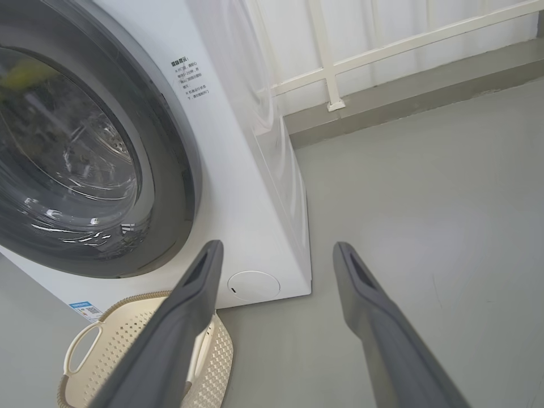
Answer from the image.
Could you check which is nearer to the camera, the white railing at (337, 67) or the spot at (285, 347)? It looks like the spot at (285, 347) is nearer.
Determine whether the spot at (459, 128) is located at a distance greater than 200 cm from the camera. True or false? False.
